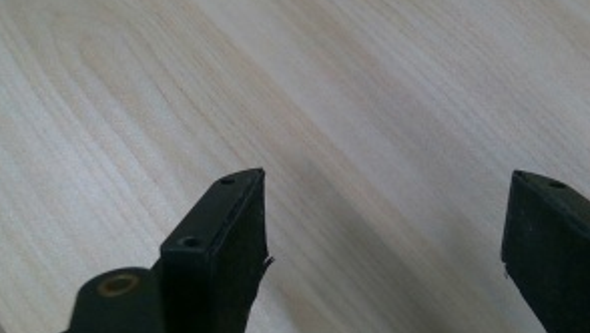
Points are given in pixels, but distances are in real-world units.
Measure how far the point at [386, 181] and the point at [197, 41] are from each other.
Approx. 7.5 cm.

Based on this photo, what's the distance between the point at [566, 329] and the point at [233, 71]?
Approx. 11.2 cm.

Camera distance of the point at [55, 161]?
Approx. 14.4 cm.

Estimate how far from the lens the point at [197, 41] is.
Approx. 14.4 cm.

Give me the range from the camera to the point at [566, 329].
Approx. 6.9 cm.

